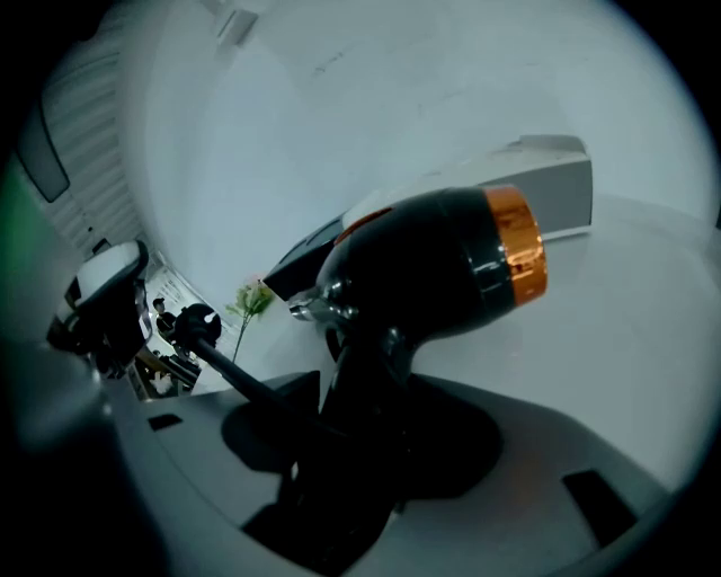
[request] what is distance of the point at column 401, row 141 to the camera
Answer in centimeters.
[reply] about 21.6 cm
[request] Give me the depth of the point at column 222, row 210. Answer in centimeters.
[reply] about 47.8 cm
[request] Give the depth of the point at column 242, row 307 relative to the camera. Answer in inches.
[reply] about 16.0 in
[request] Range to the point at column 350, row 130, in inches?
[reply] about 8.8 in
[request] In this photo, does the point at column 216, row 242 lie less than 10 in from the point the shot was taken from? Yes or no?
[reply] no
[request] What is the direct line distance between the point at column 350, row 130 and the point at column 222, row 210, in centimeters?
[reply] about 54.5 cm
